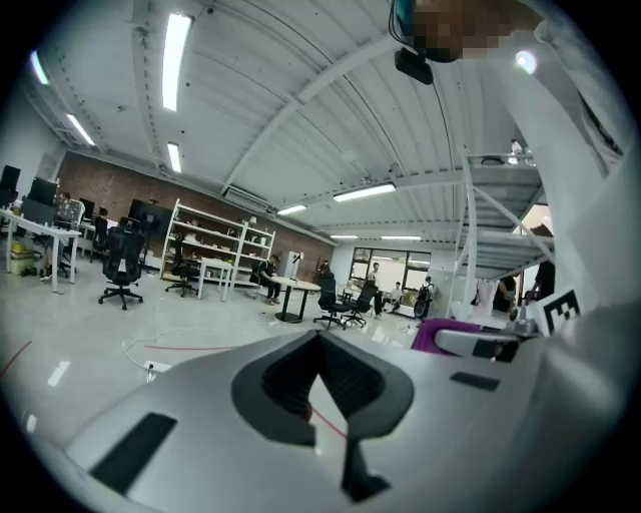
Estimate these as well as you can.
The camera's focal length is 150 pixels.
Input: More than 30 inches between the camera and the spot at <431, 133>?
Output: Yes
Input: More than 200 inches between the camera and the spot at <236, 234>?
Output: No
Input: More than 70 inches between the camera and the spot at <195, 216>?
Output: Yes
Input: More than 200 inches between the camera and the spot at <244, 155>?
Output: No
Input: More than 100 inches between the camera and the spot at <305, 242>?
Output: Yes
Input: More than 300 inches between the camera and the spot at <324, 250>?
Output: No
